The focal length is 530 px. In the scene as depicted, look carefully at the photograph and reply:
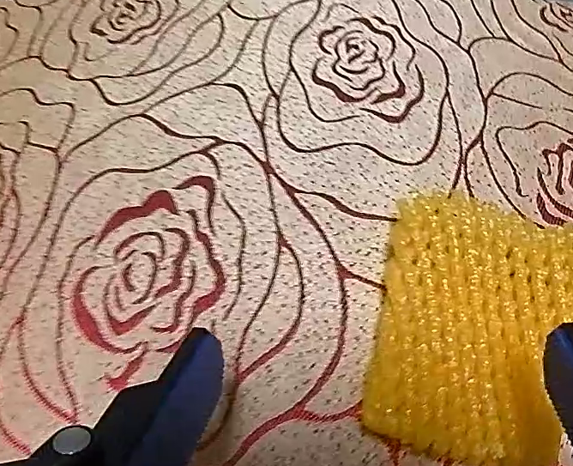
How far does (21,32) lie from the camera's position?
282 millimetres

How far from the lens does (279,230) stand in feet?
0.604

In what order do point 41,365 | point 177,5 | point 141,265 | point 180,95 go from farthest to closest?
point 177,5
point 180,95
point 141,265
point 41,365

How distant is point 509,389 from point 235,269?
0.095 meters

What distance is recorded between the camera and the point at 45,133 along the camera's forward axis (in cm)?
22.4

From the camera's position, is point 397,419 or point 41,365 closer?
point 397,419

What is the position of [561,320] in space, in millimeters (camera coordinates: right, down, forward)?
(76, 26, 133)

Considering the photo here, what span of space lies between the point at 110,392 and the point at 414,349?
0.305 feet

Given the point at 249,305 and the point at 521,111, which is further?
the point at 521,111

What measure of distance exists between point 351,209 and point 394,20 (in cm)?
13.0

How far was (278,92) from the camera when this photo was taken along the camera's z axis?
228mm

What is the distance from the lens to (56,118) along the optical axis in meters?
0.230

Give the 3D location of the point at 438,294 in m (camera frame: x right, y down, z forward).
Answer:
(0.043, 0.018, 0.147)

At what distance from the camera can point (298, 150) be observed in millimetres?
206

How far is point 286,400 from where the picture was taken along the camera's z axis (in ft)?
0.489

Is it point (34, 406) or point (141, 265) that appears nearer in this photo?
point (34, 406)

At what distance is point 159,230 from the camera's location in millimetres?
188

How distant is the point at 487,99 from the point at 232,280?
13.9 cm

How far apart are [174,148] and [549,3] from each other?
23.0cm

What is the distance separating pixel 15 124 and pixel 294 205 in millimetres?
148

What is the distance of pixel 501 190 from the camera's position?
0.189 meters

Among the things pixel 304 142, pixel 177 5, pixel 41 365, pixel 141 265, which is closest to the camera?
pixel 41 365

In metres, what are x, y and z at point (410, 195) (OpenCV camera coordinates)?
(0.045, -0.014, 0.189)
